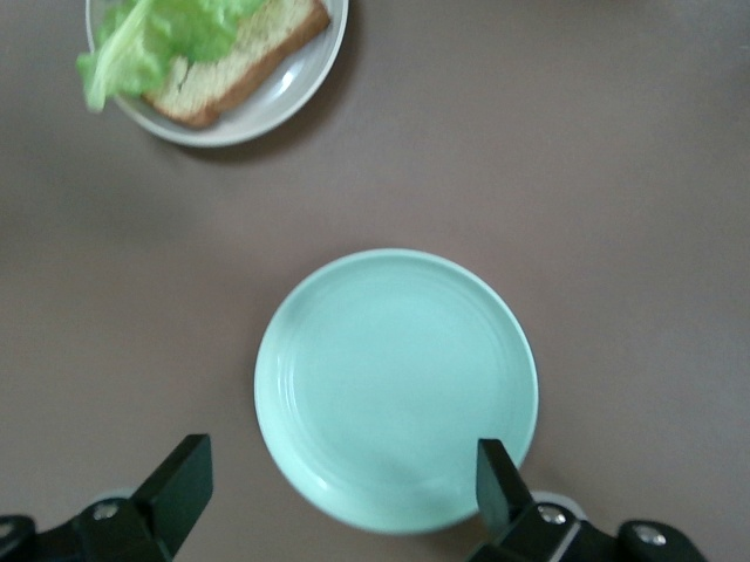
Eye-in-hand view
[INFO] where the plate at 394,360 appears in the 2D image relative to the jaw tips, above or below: above
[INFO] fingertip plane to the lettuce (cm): 17.6
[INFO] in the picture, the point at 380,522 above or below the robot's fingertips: below
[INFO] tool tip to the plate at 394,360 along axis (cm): 17.2
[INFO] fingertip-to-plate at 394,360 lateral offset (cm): 2.5 right
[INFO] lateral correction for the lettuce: left
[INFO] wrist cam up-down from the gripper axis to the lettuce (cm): 21.4 up
